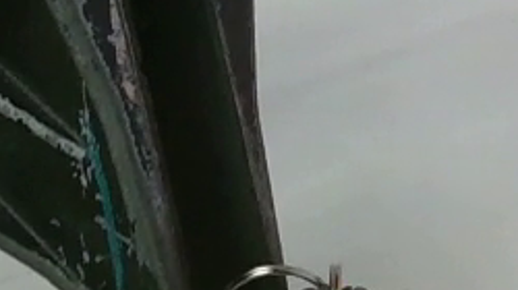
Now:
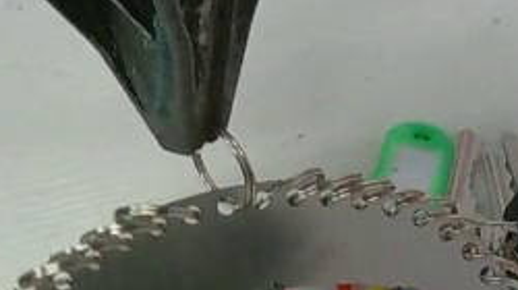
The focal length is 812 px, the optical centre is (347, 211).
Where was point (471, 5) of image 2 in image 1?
[385, 278]
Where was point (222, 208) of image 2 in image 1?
moved
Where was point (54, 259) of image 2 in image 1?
out of view
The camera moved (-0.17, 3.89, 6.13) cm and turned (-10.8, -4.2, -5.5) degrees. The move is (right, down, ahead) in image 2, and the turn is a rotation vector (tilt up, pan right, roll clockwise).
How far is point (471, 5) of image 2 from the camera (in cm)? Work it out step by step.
Match in image 1: (385, 278)
Lens distortion: small
Without the rotation = (385, 278) rotated by (10.8, 4.2, 5.5) degrees = (446, 131)
Disparity in y = 131 − 5 = 126 px
Pixels from centre = 131 − 211 = -80 px
Depth = (focal length × move down − pixels from centre × move ahead) / disparity = (812 × 3.89 − (-80) × 6.13) / 126 = (3158.68 − (-490.4)) / 126 = 3649.08 / 126 = 29.0 cm
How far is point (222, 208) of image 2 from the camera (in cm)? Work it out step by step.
Match in image 1: it moved, so can't triangulate
Depth by eye ≈ 19.0 cm
